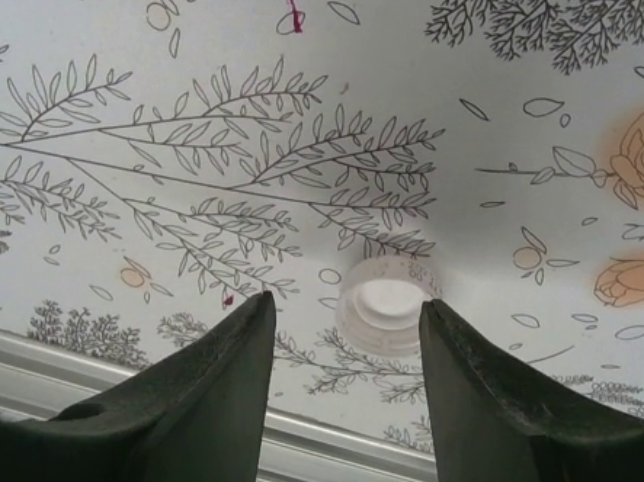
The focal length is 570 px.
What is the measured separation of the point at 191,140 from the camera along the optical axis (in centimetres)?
14.8

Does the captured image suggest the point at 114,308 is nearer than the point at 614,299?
No

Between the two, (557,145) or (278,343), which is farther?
(278,343)

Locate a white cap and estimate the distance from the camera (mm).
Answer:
(387, 301), 170 mm

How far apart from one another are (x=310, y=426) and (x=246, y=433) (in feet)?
0.35

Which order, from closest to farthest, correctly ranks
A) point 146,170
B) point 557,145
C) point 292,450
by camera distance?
point 557,145 → point 146,170 → point 292,450

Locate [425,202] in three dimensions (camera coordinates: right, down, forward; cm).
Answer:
(2.7, -1.0, 14.8)

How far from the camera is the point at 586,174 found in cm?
13.5

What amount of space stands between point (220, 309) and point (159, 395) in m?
0.10

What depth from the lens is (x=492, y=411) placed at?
0.243ft

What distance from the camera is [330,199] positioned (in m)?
0.15

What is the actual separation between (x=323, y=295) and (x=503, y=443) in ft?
0.36

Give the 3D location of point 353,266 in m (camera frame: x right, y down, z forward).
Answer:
(0.009, 0.007, 0.164)

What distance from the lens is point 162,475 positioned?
64 mm

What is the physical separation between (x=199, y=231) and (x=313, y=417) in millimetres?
86

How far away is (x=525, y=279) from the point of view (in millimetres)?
157

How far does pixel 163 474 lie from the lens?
6.5cm

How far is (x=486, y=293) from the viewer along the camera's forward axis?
16.2 centimetres
